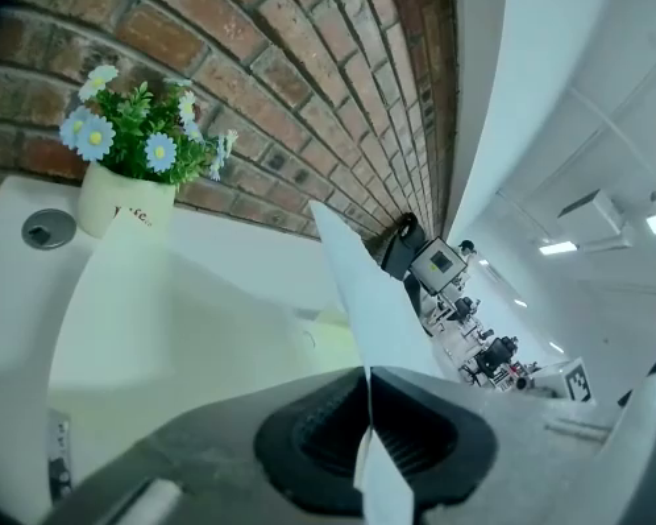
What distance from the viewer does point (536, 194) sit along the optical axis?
1.893m

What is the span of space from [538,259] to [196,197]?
4946mm

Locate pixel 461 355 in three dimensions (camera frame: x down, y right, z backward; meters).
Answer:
(2.058, 2.843, -3.466)

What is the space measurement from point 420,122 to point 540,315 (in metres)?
5.113

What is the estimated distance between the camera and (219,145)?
0.637 ft

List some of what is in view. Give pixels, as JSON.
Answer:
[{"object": "brick wall", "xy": [253, 56]}]

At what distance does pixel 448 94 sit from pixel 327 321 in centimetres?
75.2

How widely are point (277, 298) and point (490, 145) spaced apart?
1.010 metres

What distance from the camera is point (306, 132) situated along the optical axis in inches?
14.16

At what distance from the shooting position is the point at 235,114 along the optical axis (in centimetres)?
26.0

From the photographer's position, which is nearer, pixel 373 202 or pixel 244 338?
pixel 244 338

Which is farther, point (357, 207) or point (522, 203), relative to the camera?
point (522, 203)

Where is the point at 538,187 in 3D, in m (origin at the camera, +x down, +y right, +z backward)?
(-1.116, 2.936, -1.792)

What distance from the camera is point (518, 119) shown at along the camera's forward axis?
0.564m

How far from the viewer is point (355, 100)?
0.352 metres

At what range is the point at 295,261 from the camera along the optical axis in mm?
471

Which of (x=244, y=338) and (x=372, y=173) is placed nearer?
(x=244, y=338)

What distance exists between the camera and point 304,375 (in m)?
0.241
